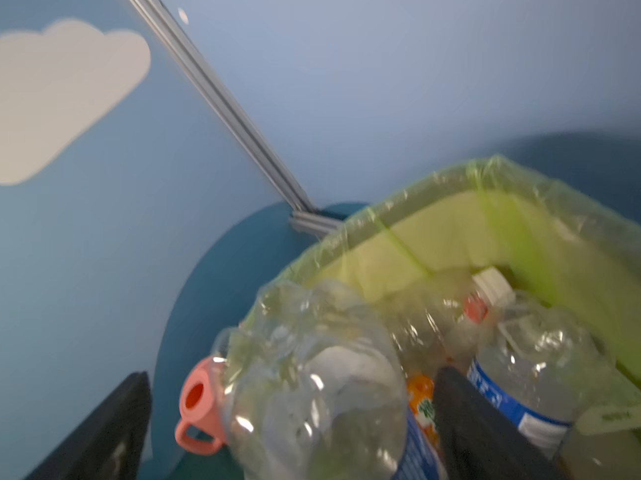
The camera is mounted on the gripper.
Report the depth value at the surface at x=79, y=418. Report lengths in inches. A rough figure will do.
22 inches
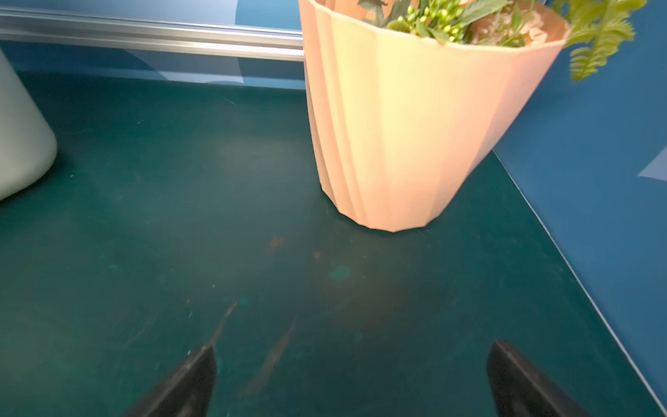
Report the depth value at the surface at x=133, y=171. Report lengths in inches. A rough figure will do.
13 inches
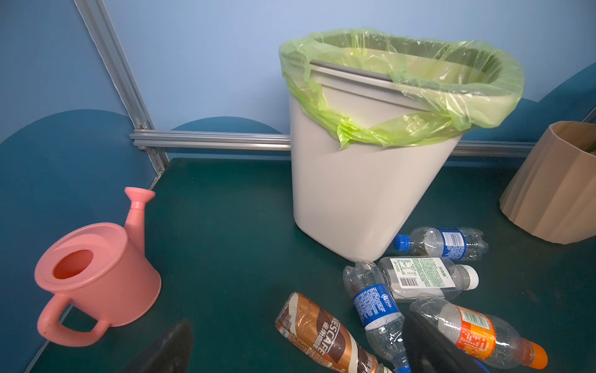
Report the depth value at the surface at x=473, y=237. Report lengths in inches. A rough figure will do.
15 inches
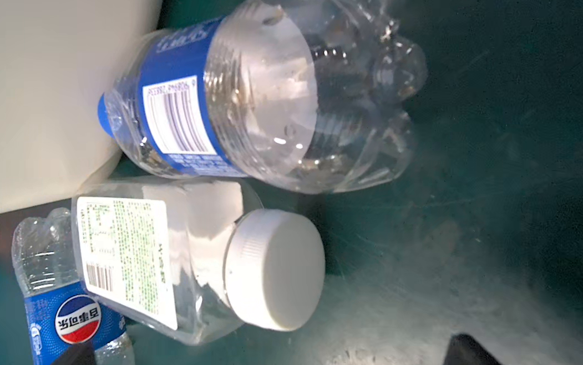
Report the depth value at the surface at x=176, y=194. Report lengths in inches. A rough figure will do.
6 inches
